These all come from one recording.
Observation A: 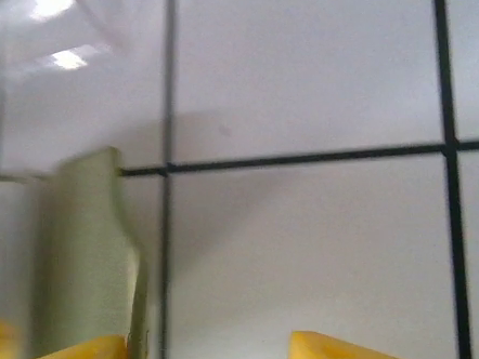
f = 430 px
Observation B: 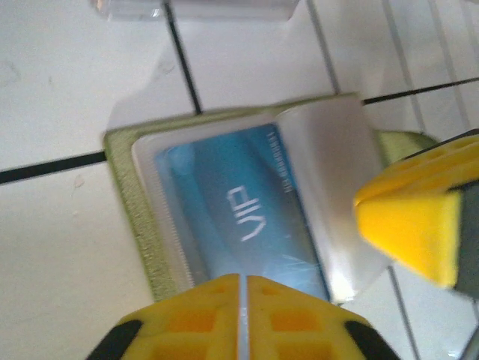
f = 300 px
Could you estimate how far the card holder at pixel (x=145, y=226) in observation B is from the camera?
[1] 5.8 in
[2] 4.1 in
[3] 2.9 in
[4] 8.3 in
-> 2
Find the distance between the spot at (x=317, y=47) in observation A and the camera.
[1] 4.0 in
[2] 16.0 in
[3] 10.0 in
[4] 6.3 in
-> 4
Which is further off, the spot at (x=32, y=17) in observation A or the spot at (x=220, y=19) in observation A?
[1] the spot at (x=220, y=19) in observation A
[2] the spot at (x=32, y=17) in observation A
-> 2
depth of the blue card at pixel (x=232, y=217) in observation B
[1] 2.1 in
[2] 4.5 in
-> 2
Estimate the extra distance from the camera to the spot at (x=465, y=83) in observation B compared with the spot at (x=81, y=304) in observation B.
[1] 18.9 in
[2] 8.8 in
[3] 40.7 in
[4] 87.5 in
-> 2
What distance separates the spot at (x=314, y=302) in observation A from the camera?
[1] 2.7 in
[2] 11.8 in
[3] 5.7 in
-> 3
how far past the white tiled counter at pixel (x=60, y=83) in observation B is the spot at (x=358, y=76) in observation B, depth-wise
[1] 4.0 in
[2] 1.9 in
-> 1
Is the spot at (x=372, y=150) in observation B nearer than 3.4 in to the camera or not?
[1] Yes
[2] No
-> 2
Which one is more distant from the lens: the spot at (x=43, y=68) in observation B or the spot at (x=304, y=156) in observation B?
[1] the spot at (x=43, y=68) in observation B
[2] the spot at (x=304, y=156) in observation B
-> 2
